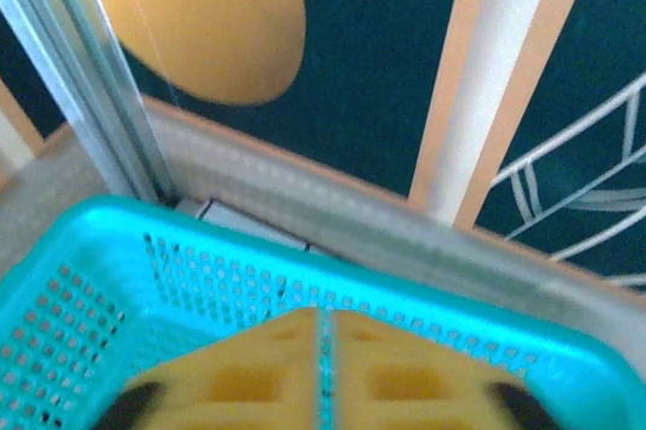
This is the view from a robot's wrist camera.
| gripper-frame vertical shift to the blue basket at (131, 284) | Down by 6.5 inches. |
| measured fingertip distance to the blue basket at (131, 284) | 11.5 inches. |
